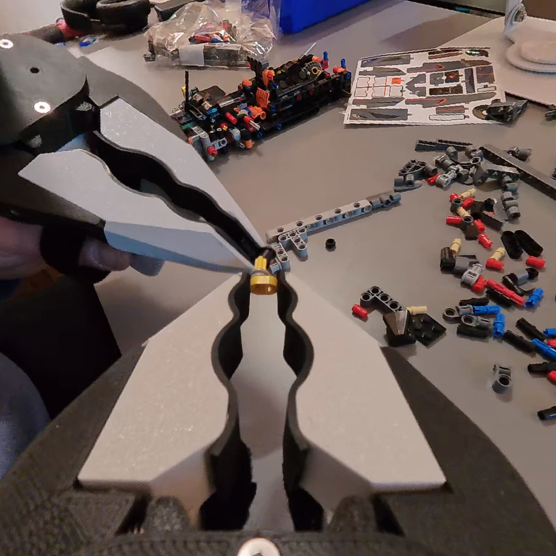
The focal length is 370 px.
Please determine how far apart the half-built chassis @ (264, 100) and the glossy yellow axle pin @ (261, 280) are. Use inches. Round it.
12 in
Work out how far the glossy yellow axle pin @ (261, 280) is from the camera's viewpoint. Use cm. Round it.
14 cm
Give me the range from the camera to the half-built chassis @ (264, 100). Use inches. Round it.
16 in
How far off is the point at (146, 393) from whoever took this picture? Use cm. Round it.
8 cm
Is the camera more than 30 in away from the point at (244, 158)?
no
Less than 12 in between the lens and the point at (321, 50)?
no
